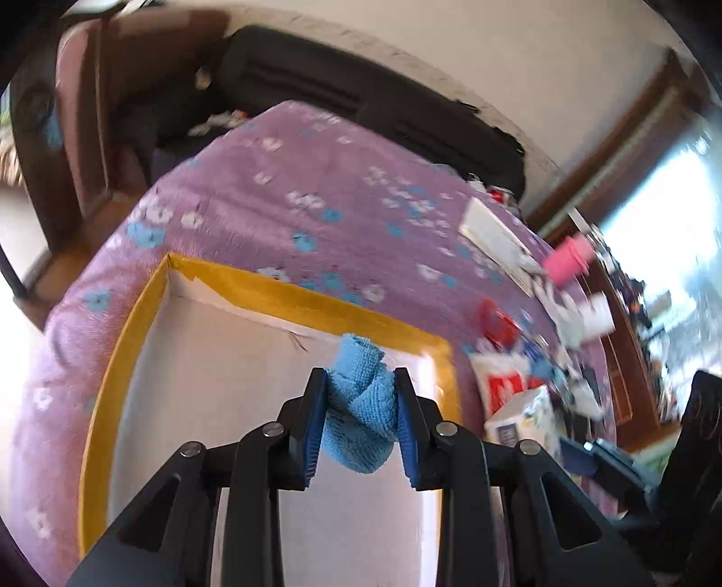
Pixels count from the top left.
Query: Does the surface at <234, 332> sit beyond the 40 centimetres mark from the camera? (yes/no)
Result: No.
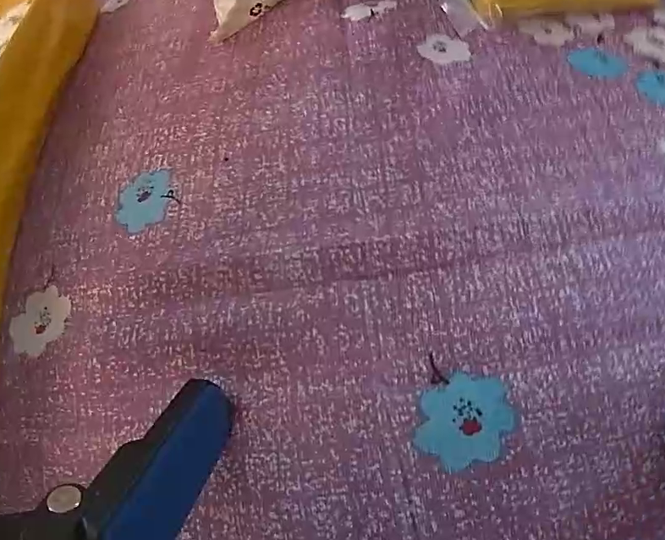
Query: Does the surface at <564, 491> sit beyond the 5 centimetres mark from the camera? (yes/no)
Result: Yes.
